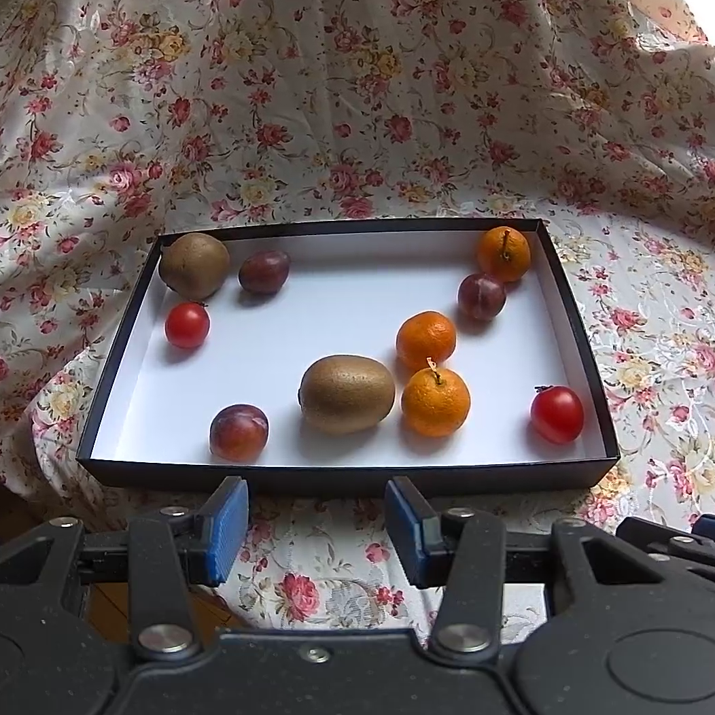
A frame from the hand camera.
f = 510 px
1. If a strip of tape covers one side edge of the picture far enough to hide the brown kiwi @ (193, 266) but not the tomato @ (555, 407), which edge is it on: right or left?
left
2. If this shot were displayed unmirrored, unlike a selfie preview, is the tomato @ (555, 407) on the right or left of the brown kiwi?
right
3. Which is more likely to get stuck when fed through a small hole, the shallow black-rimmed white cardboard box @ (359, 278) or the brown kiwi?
the shallow black-rimmed white cardboard box
